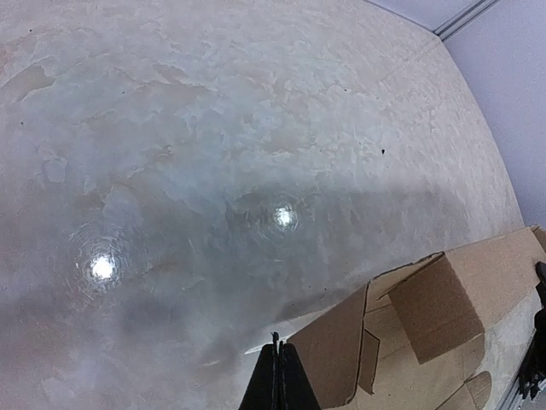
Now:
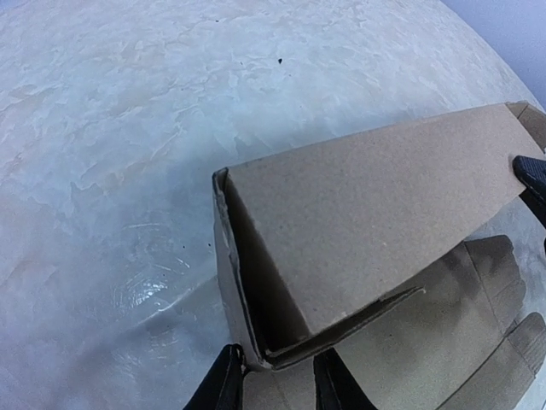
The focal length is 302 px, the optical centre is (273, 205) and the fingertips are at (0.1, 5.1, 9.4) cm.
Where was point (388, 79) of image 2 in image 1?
[440, 188]
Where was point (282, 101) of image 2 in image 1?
[381, 188]
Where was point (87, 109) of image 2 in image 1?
[244, 132]
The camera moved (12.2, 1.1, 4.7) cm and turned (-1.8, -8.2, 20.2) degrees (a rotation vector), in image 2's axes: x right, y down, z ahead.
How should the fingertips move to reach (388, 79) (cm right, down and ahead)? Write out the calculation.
In image 1: (440, 188)
Lens distortion: too large to triangulate
Estimated depth: about 25.9 cm
Right of the camera: about 11.0 cm
Down from the camera: about -12.2 cm
From the fingertips = (right, down, depth) - fingertips = (11.0, -12.2, 25.9) - (0.1, 5.1, 9.4) = (10.9, -17.3, 16.5) cm
Between the fingers? no
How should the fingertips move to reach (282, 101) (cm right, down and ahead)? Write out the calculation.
In image 1: (381, 188)
Lens distortion: small
Corrected for the turn = (381, 188) rotated by (1.8, 8.2, -20.2) degrees = (417, 131)
Disparity in x = 417 - 282 = 135 px
Pixels from centre = 417 - 273 = 144 px
Depth = (focal length * move right - pixels from centre * move ahead) / disparity = (302 * 12.2 - 144 * 4.7) / 135 = (3684.4 - 676.8) / 135 = 3007.6 / 135 = 22.3 cm
Right of the camera: about 0.7 cm
Down from the camera: about -8.0 cm
From the fingertips = (right, down, depth) - fingertips = (0.7, -8.0, 22.3) - (0.1, 5.1, 9.4) = (0.6, -13.1, 12.9) cm
Between the fingers? no
